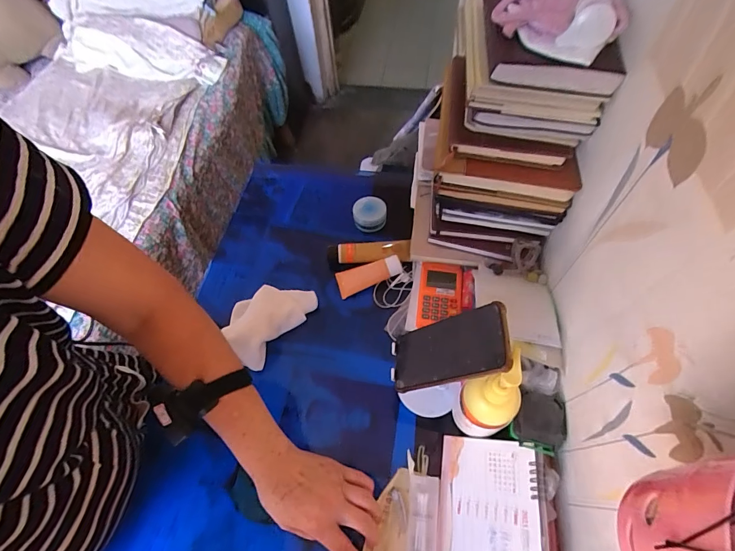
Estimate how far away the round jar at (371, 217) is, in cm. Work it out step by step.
Edges: (369, 196), (369, 233)
Real size across the view ≈ 7.3 cm
Apparent size = 233 - 196 = 37 px
Focal length ≈ 370 px
Depth = focal length × real size / apparent size = 370 × 7.3 / 37 = 73.0 cm
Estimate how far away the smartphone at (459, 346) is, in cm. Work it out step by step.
Edges: (395, 359), (509, 334)
Real size across the view ≈ 13.4 cm
Apparent size = √((509 - 395)² + (359 - 334)²) = 117 px
Depth = focal length × real size / apparent size = 370 × 13.4 / 117 = 42.4 cm
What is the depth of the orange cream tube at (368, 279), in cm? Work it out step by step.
Edges: (338, 286), (402, 266)
Real size across the view ≈ 12.0 cm
Apparent size = √((402 - 338)² + (286 - 266)²) = 67 px
Depth = focal length × real size / apparent size = 370 × 12.0 / 67 = 66.3 cm
